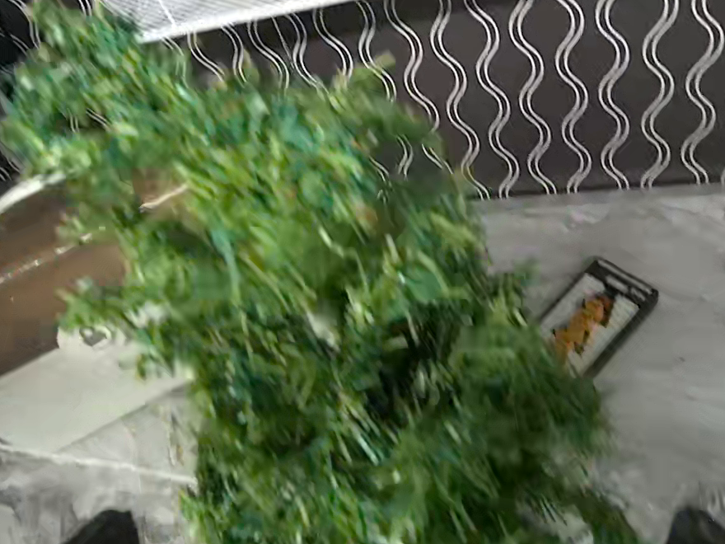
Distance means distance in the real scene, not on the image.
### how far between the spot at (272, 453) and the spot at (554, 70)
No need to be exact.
They're about 486 mm apart.

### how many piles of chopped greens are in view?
one

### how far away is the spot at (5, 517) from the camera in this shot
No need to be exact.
Roughly 618 mm.

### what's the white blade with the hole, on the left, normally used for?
cutting or chopping food

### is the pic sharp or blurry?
blurry, looks like motion blur

